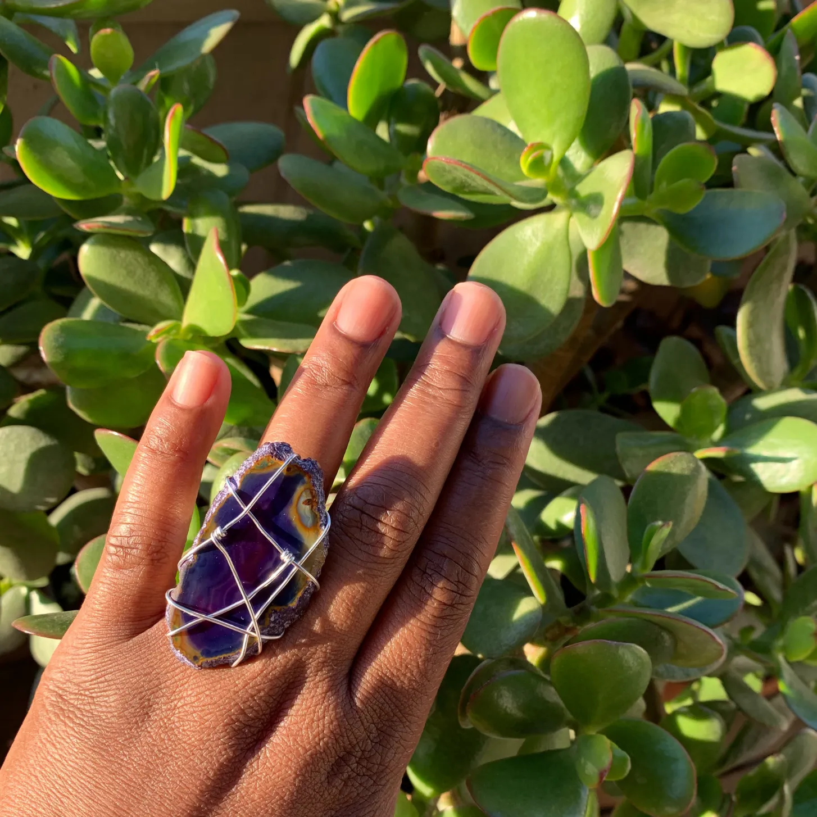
Depth-wise, the oval jade leaf located at 766,315 or the purple agate slice: which comes first?
Answer:
the purple agate slice
Where along the depth axis is the spot at 50,535, counting from the camera in meters?
Answer:
0.299 m
I'd like the distance from the camera to the spot at 333,418. [meters]
Answer:
0.241 m
which is deeper the spot at 272,527 or the spot at 348,450
Answer:
the spot at 348,450
Estimate the true distance between the purple agate slice located at 251,559 and the oval jade leaf located at 766,315. [meters]
Answer:
0.141 m
